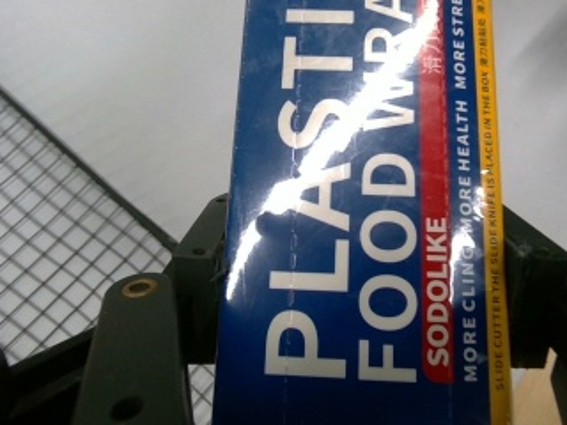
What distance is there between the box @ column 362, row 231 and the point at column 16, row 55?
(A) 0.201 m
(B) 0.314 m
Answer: B
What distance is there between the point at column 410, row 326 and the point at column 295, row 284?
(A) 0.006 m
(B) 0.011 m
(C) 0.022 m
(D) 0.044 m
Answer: C
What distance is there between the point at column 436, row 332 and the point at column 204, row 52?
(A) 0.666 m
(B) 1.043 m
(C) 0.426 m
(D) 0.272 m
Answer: D
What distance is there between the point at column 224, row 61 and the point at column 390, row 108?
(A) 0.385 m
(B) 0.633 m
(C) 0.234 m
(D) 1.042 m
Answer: C
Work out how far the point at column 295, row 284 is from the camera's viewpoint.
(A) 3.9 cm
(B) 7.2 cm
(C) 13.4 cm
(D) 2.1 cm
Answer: B
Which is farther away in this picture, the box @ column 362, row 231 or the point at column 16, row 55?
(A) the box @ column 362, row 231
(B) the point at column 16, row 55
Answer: B
